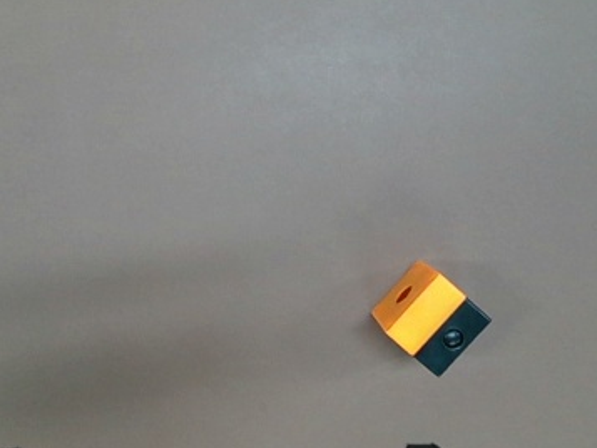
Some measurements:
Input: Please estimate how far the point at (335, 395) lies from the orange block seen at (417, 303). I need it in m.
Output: 0.148 m.
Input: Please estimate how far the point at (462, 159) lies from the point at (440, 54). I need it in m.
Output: 0.103 m.
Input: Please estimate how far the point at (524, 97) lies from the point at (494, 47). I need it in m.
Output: 0.056 m.
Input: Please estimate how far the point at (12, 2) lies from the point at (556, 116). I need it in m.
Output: 0.529 m.
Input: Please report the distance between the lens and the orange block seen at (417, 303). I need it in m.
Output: 0.579 m.
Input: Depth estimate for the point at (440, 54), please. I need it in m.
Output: 0.623 m.
